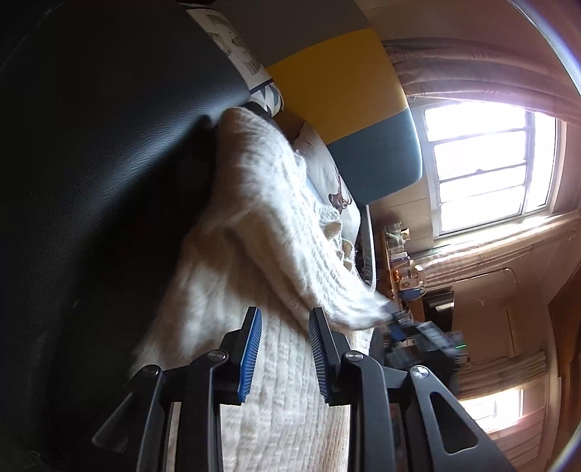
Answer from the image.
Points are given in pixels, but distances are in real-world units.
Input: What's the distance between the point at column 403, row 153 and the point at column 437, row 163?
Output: roughly 55.1 centimetres
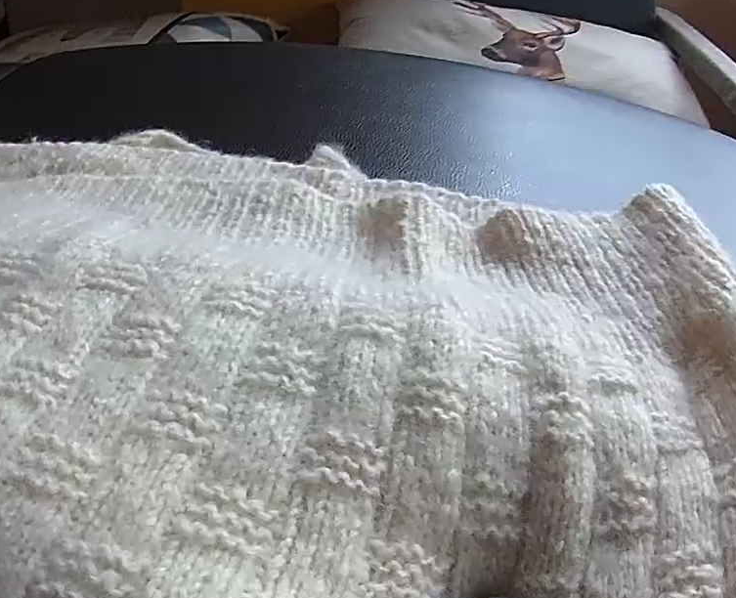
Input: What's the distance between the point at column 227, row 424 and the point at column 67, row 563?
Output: roughly 4.5 centimetres
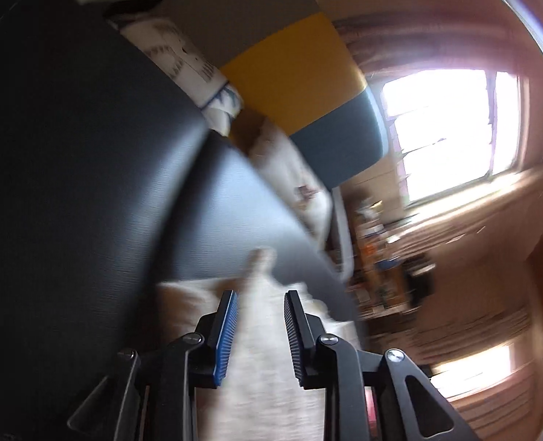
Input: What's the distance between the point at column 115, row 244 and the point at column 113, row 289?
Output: roughly 3.3 centimetres
